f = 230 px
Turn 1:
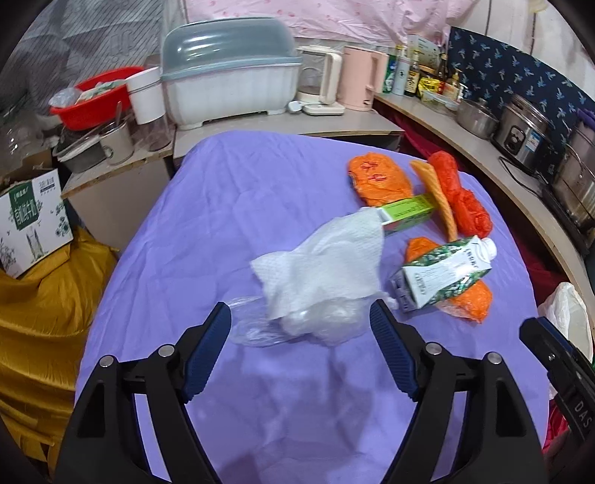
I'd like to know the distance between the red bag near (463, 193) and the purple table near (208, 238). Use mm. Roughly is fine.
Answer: 374
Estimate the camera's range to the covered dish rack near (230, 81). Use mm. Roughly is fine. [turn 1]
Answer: 462
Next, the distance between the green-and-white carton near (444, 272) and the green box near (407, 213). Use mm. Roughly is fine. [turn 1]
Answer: 98
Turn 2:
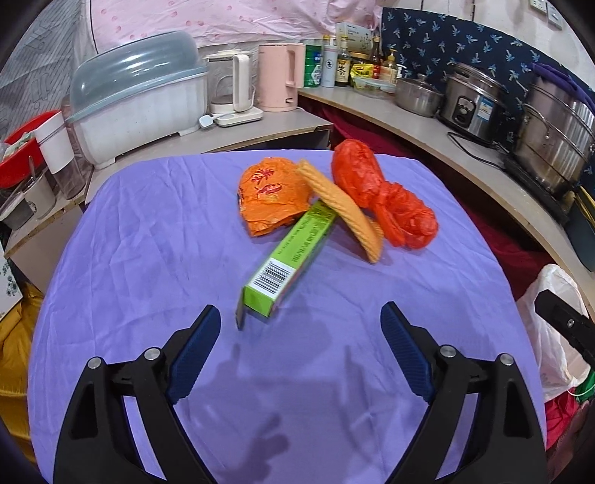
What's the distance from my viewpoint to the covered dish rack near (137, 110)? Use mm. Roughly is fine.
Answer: 384
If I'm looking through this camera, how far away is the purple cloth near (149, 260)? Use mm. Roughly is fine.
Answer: 223
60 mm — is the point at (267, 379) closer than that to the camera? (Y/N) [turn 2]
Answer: N.
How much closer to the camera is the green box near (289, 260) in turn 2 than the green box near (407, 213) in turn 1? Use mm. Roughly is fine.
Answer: 79
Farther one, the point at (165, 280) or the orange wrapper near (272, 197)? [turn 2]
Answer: orange wrapper near (272, 197)
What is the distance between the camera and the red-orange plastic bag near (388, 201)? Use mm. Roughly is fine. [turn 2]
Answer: 240
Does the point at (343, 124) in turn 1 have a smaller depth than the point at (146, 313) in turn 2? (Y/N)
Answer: N.
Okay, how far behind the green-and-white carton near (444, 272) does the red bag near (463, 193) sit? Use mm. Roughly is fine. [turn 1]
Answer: 79
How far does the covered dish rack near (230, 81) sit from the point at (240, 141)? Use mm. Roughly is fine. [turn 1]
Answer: 216
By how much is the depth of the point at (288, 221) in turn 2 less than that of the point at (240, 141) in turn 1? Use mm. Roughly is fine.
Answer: 184
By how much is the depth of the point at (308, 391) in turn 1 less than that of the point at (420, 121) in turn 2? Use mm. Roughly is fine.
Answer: 421
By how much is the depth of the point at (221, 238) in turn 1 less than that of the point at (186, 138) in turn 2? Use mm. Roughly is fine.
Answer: 242
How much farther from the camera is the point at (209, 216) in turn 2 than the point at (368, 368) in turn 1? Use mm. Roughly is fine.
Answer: 89
